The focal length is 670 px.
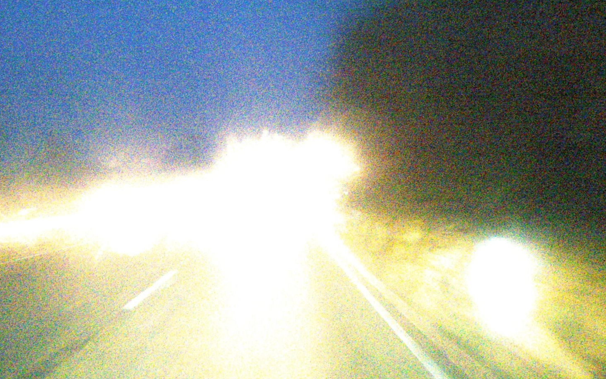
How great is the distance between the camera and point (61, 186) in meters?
24.2

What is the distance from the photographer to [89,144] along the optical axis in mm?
24499

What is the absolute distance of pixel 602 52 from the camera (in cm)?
969

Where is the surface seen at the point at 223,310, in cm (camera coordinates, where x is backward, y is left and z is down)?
(-877, 104, 151)

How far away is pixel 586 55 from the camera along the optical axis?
405 inches

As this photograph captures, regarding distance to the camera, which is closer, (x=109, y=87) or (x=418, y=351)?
(x=418, y=351)

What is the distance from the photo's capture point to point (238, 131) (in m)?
52.9

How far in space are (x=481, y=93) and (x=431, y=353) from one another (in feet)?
33.4

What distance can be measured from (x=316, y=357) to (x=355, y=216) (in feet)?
71.0

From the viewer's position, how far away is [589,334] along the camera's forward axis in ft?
19.7

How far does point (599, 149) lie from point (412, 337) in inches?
215

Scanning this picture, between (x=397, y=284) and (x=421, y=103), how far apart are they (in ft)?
33.5

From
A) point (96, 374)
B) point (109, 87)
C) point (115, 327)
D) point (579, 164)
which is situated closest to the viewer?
point (96, 374)

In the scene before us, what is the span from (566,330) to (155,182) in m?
20.4

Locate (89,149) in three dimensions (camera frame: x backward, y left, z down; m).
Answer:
(-24.53, 7.84, -1.38)

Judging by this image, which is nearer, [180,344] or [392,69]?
[180,344]

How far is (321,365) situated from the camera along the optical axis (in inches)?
259

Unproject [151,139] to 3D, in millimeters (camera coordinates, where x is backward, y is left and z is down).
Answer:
(-24914, 5645, -1770)

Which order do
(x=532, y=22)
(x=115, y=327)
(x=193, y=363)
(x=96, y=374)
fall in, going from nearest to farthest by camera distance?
1. (x=96, y=374)
2. (x=193, y=363)
3. (x=115, y=327)
4. (x=532, y=22)

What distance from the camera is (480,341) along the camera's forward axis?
21.9 ft

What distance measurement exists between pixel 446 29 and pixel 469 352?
10.8 metres

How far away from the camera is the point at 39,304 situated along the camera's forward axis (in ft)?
29.5

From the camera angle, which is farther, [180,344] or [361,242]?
[361,242]
